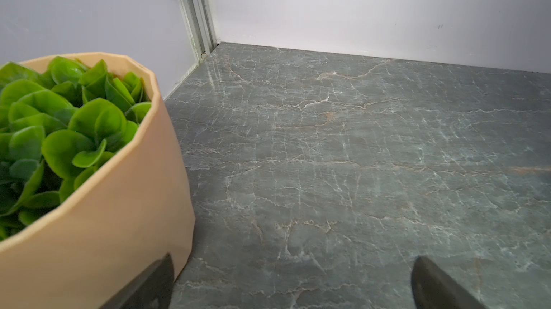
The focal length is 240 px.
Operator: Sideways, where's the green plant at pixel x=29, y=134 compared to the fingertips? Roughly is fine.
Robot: Left: 111 mm
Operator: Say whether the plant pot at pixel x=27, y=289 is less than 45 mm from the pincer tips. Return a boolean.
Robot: False
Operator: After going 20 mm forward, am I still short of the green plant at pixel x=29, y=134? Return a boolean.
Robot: True
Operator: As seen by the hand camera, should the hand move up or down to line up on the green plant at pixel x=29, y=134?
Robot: Up
